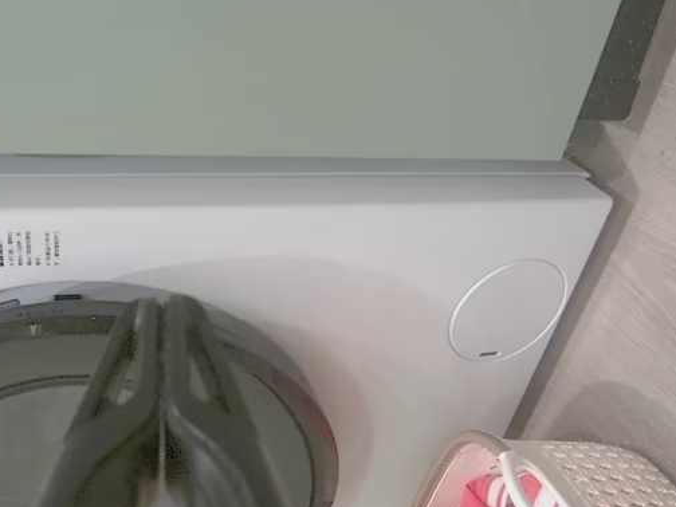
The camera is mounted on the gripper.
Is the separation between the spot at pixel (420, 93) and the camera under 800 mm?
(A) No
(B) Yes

B

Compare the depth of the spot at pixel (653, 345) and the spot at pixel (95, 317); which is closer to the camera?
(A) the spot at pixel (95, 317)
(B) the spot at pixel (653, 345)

A

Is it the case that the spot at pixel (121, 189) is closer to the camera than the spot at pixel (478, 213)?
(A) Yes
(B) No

A

